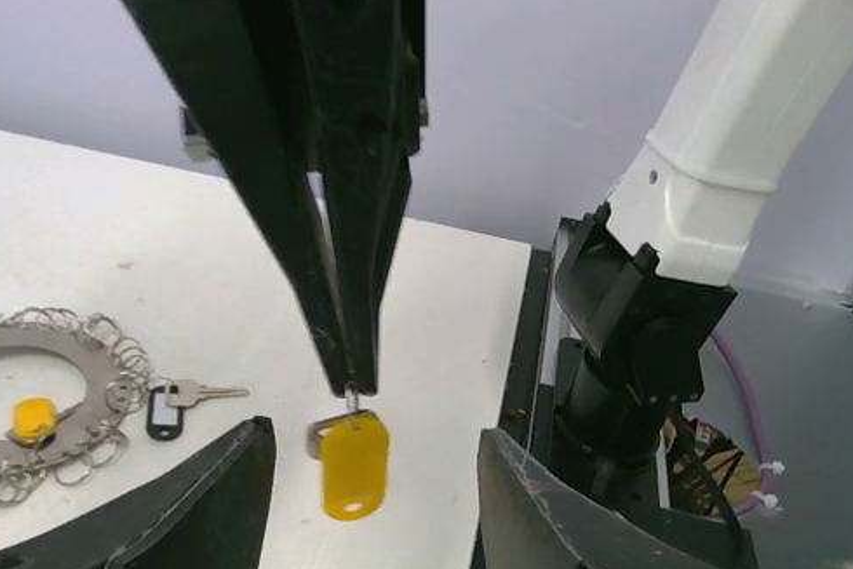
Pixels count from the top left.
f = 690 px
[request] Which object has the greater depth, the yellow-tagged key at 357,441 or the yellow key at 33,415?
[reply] Checking the yellow-tagged key at 357,441 against the yellow key at 33,415, the farther from the camera turns out to be the yellow key.
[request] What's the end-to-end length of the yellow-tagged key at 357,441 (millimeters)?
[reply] The estimate for the length of the yellow-tagged key at 357,441 is 33 mm.
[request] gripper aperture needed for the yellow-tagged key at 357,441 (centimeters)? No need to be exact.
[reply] The yellow-tagged key at 357,441 is approximately 2 cm in width.
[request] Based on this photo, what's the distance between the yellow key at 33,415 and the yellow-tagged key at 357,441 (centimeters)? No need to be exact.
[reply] Measured point to point, the yellow key at 33,415 and the yellow-tagged key at 357,441 are 28 cm apart.
